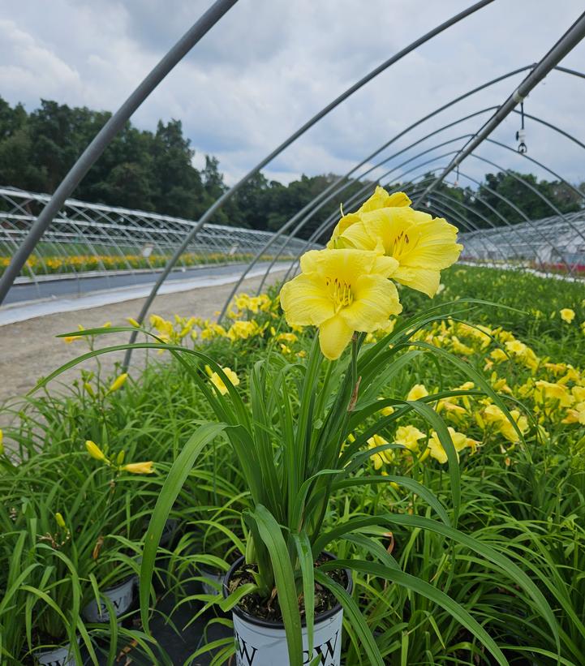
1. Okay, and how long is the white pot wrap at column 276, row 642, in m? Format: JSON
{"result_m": 0.207}
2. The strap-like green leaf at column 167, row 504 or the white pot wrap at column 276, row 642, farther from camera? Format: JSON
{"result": "white pot wrap"}
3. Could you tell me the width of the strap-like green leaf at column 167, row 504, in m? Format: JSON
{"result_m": 0.024}
